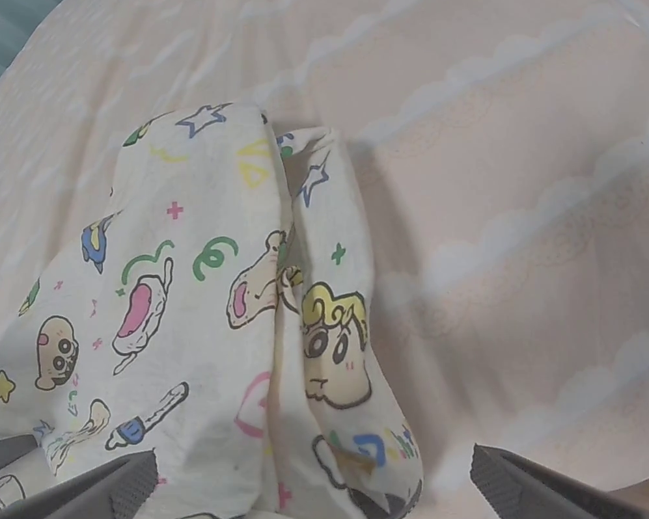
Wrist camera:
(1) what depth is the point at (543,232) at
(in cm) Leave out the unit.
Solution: 12.3
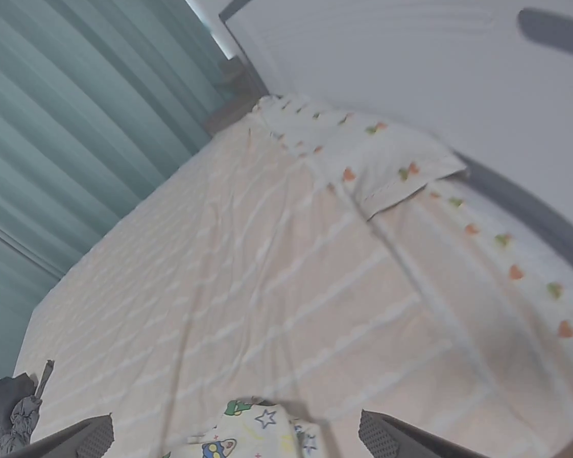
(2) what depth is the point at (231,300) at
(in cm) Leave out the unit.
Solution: 49.1
